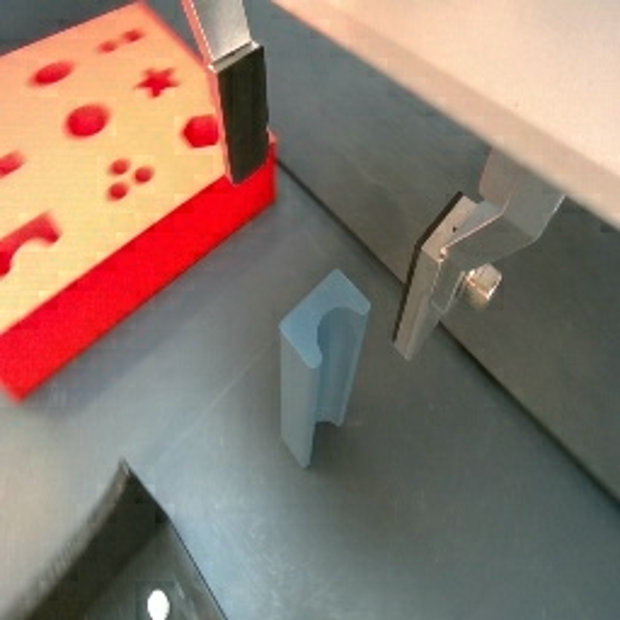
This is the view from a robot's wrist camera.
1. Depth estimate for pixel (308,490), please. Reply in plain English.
I'd say 0.235 m.
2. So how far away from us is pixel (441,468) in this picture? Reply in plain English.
It's 0.244 m away.
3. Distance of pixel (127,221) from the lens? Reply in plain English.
0.259 m.
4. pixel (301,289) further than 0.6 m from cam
No.
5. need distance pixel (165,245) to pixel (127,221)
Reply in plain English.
About 0.029 m apart.
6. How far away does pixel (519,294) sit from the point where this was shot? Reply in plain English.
Depth: 0.255 m.
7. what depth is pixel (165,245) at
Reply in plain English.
Somewhere near 0.278 m.
